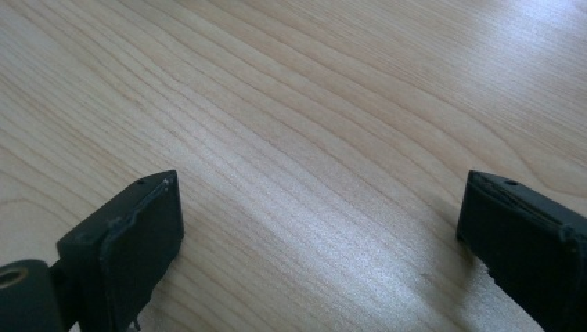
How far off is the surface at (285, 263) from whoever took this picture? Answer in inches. Approximately 3.7in.
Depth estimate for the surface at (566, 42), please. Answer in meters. It's about 0.139m away.
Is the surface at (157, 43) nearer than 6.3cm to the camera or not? No.
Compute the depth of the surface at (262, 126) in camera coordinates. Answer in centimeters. The depth is 11.8cm.
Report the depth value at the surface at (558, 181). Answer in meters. Roughly 0.107m from the viewpoint.
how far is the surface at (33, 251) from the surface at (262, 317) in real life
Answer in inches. Roughly 3.0in.
